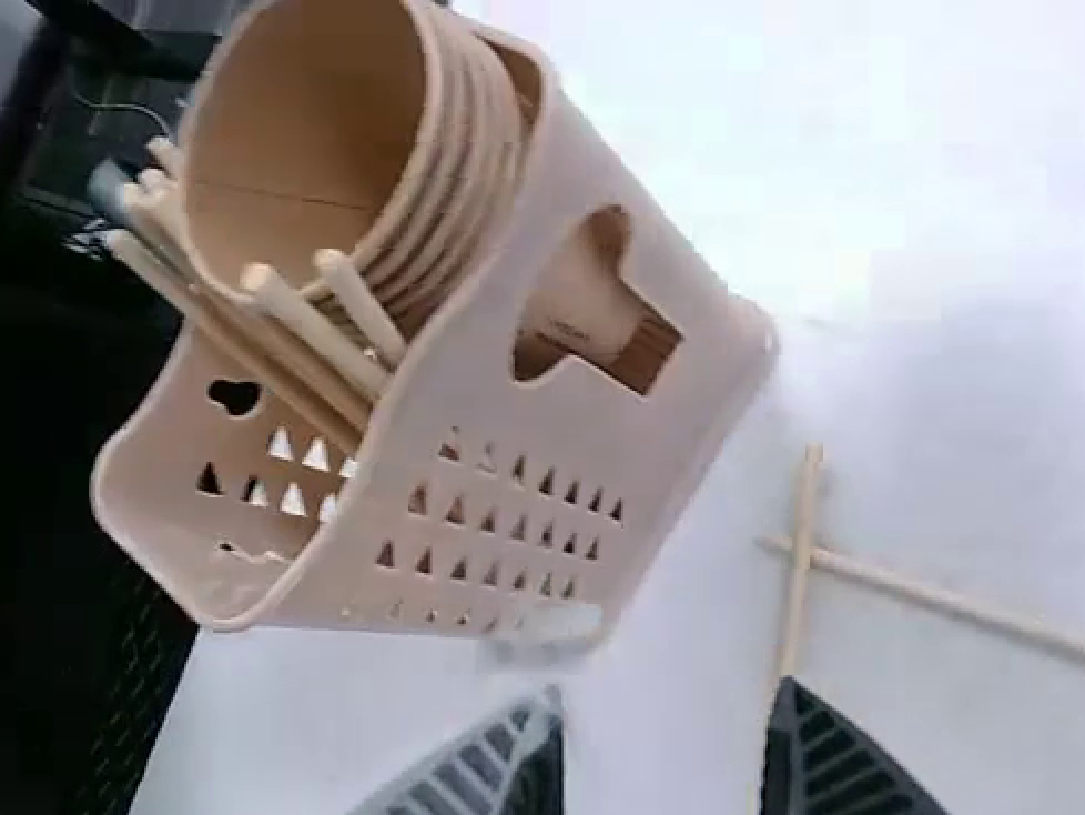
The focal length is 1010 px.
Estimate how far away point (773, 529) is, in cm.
31.5
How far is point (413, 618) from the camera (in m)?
0.263
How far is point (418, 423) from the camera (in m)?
0.220
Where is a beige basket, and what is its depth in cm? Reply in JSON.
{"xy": [580, 511], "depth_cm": 29.6}
